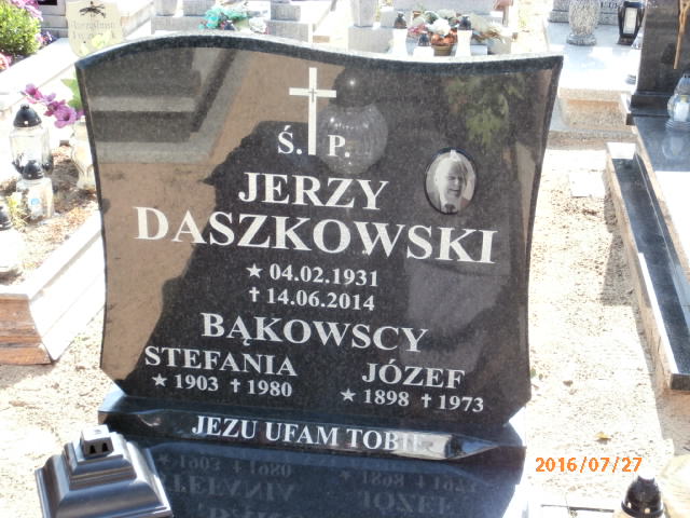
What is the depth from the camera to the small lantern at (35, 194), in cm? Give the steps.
Edge pixels: (28, 160), (47, 218)
True size parallel to the image plane ≈ 18.1 cm
Size in the image = sqrt((47 - 28)^2 + (218 - 160)^2) = 61 px
Focal length ≈ 1140 px
Depth = focal length * true size / size in the image = 1140 * 18.1 / 61 = 338.3 cm
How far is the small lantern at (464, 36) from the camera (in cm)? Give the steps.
Edge pixels: (465, 15), (462, 56)
True size parallel to the image plane ≈ 18.0 cm
Size in the image = sqrt((465 - 462)^2 + (56 - 15)^2) = 41 px
Depth = focal length * true size / size in the image = 1140 * 18.0 / 41 = 500.5 cm
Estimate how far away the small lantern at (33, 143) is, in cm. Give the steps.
Edge pixels: (22, 104), (49, 171)
True size parallel to the image plane ≈ 23.4 cm
Size in the image = sqrt((49 - 22)^2 + (171 - 104)^2) = 72 px
Depth = focal length * true size / size in the image = 1140 * 23.4 / 72 = 370.5 cm
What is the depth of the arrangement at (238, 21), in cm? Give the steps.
Edge pixels: (203, 18), (267, 22)
True size parallel to the image plane ≈ 29.4 cm
Size in the image = sqrt((267 - 203)^2 + (22 - 18)^2) = 64 px
Depth = focal length * true size / size in the image = 1140 * 29.4 / 64 = 523.7 cm
